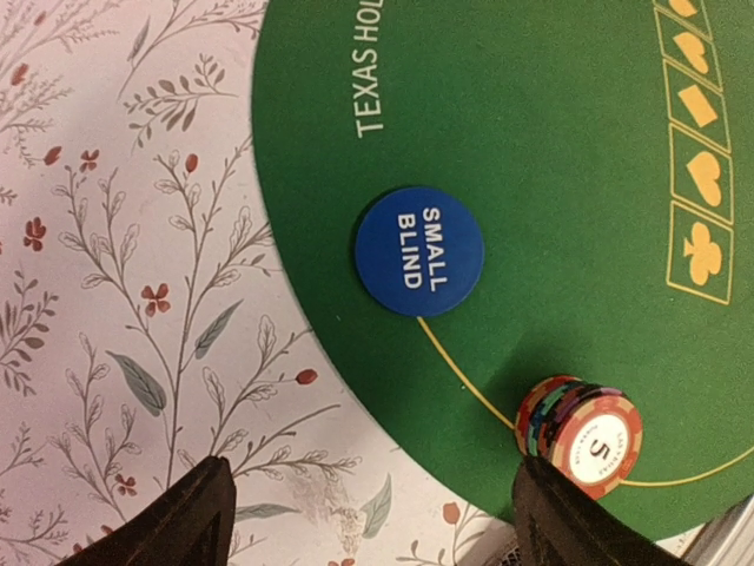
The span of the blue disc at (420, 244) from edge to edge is 5 centimeters.
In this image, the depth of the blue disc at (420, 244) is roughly 15 centimeters.
